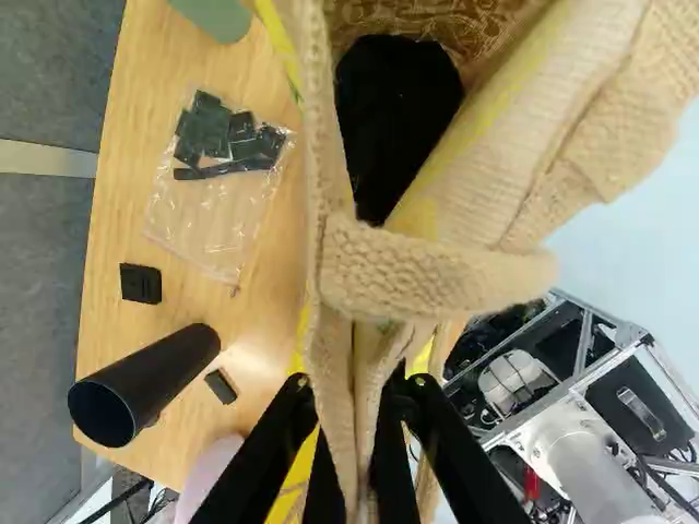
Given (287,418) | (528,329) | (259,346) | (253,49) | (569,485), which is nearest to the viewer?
(287,418)

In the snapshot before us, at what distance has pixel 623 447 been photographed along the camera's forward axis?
546 mm

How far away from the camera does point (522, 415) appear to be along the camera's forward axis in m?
0.57

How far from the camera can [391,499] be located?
0.08m

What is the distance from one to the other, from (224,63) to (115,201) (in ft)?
0.85

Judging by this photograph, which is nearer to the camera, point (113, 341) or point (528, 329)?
point (113, 341)

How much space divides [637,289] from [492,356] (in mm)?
755

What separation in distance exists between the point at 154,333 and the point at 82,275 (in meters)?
0.18

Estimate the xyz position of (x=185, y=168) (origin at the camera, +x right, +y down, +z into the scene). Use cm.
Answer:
(-24.4, -14.5, 36.6)

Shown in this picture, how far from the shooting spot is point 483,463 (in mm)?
91

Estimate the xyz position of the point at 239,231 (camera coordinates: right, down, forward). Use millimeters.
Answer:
(-174, -59, 382)

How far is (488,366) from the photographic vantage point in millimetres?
726

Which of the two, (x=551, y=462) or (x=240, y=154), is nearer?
(x=240, y=154)

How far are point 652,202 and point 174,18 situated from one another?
1419mm

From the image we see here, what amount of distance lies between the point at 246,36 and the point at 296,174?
175 millimetres

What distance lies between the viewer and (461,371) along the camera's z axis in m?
0.81

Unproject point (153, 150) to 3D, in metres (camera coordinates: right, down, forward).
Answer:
(-0.290, -0.173, 0.367)

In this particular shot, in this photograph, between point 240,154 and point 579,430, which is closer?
point 240,154

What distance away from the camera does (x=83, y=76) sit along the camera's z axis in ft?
1.15

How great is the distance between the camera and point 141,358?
1.026 feet

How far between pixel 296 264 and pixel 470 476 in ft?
1.11

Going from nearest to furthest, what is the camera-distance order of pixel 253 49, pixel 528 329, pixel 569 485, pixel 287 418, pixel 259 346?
pixel 287 418 < pixel 253 49 < pixel 259 346 < pixel 569 485 < pixel 528 329

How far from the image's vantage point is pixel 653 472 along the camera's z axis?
0.56m
